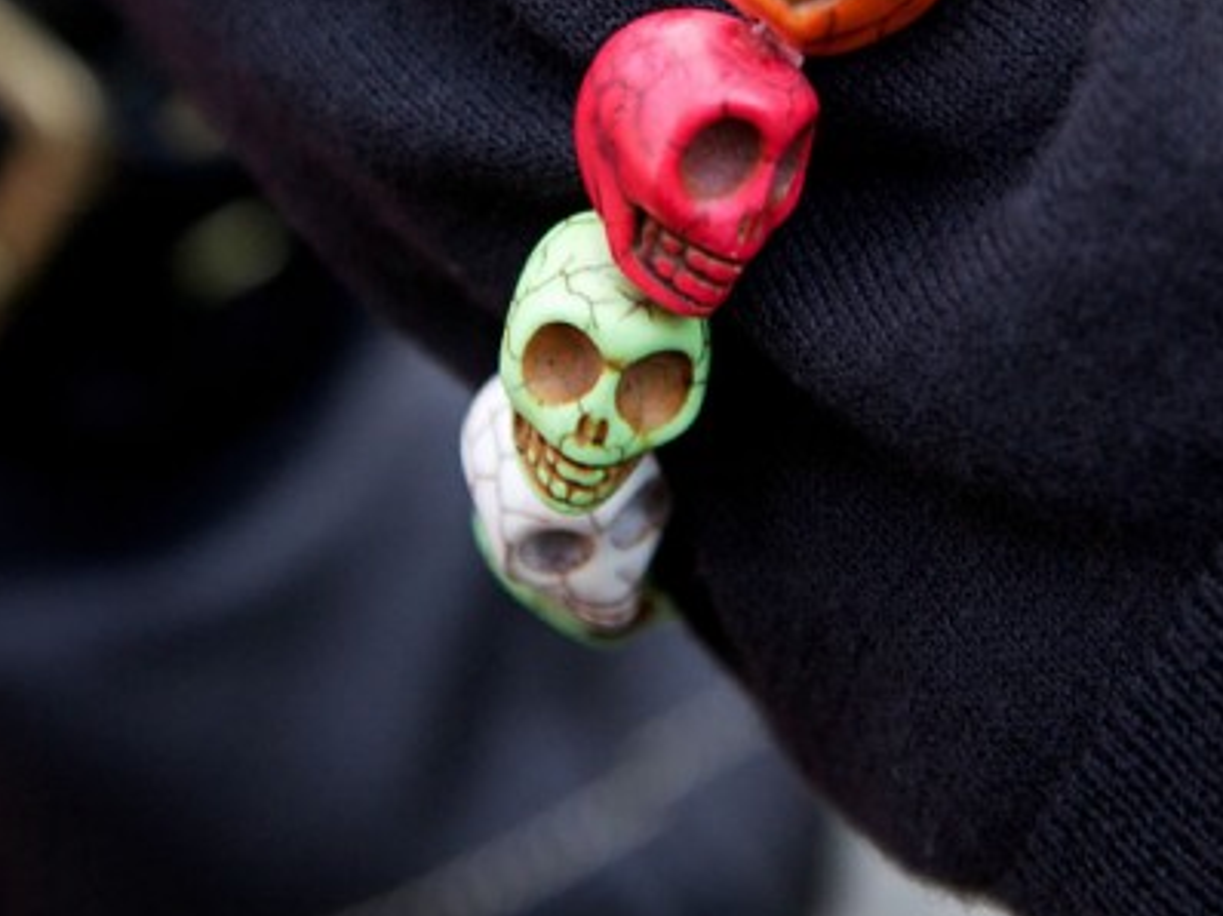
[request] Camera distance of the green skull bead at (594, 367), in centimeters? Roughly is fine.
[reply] 24 cm
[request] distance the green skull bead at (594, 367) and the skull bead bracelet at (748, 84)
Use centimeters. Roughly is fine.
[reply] 2 cm
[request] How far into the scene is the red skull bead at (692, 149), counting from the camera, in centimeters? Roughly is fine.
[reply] 23 cm
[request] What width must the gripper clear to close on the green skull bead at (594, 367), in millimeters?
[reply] 13 mm
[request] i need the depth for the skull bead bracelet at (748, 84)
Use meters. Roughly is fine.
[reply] 0.23 m
